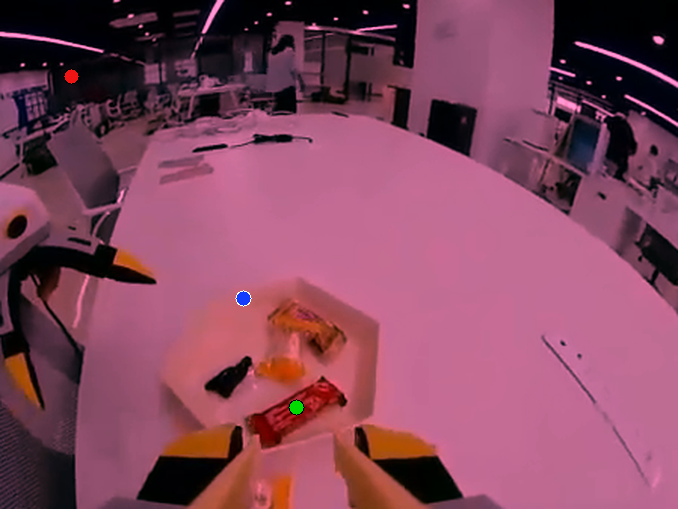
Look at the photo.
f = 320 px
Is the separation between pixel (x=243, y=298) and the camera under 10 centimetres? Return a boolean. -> false
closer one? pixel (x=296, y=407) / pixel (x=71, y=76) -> pixel (x=296, y=407)
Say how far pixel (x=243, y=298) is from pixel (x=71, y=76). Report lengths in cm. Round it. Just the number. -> 744
